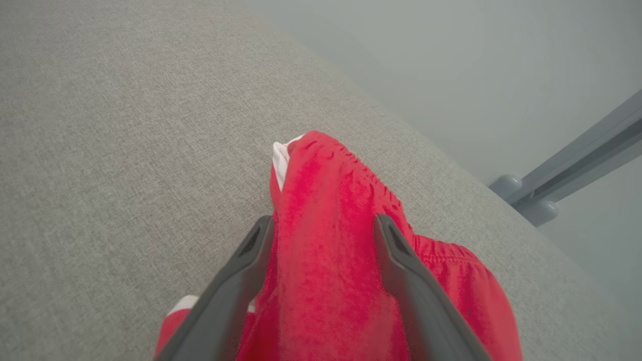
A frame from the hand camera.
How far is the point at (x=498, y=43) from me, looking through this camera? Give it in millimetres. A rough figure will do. 344 mm
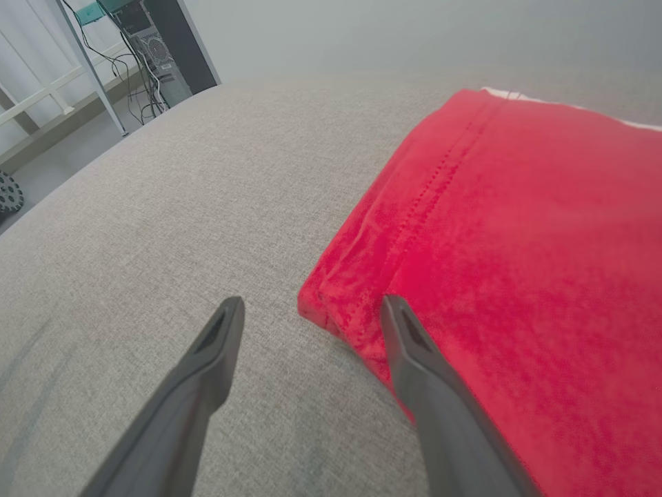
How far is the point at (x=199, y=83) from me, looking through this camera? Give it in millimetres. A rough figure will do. 1164 mm
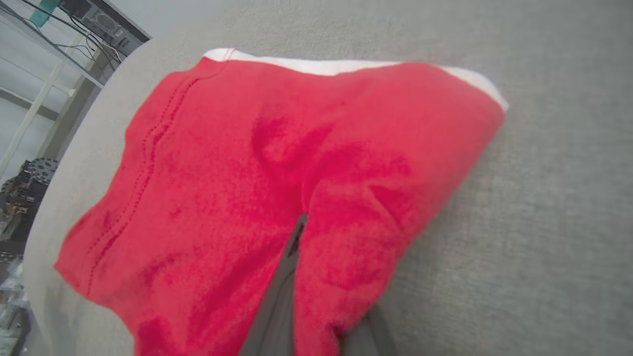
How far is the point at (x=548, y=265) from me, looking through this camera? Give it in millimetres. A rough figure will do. 68 mm
